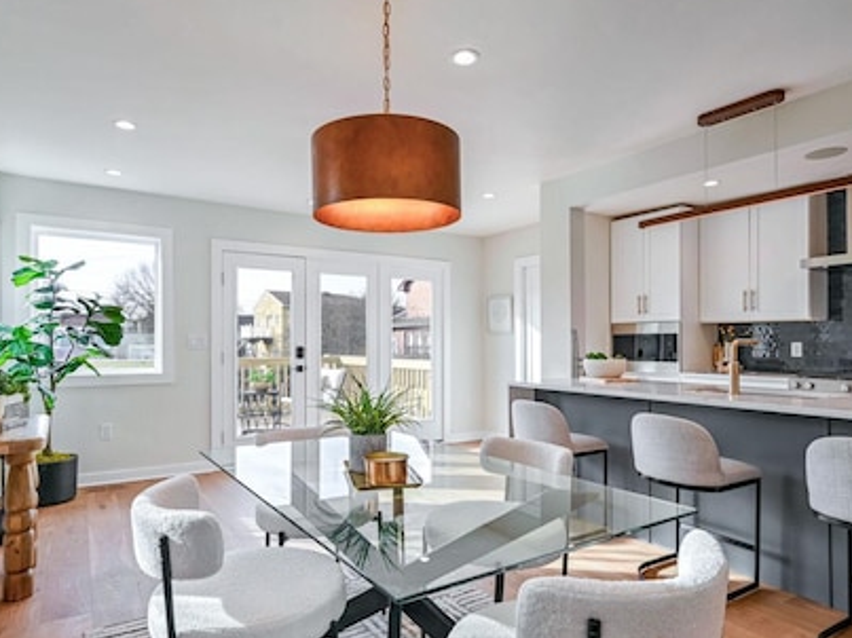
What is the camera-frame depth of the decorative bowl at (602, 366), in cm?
394.3
